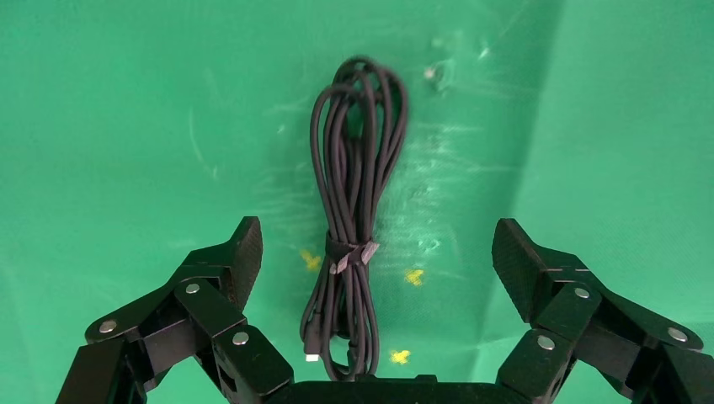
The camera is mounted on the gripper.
[request] How far off is the spot at (x=337, y=387) from whoever took this picture (m)? Answer in JSON.
[reply] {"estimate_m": 0.071}
[request] Report the depth value at the spot at (x=152, y=145). (Unit: m) Answer in JSON.
[reply] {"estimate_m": 0.252}
[request] Estimate depth: the spot at (x=54, y=67). (Unit: m) Answer in JSON.
[reply] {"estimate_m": 0.233}
[request] How far do you reckon the spot at (x=600, y=213) is from the spot at (x=64, y=253) (m)? Answer in JSON.
[reply] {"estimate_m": 0.390}
[request] Quick one: how much further out is the spot at (x=130, y=274) than the spot at (x=600, y=213) (m)? Answer in JSON.
[reply] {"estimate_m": 0.046}
